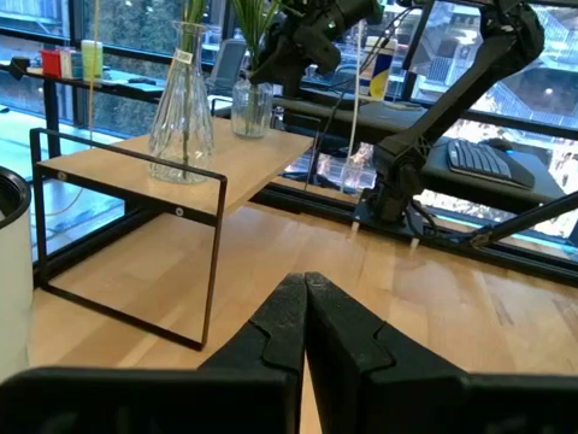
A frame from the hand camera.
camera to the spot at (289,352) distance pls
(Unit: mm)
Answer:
62 millimeters
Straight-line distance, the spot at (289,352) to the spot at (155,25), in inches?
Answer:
138.4 inches
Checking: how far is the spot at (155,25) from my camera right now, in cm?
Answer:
303.3 centimeters
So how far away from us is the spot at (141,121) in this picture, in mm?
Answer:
3234 millimeters
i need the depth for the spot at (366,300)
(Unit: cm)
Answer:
52.0 centimeters
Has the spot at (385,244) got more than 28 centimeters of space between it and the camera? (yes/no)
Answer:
yes
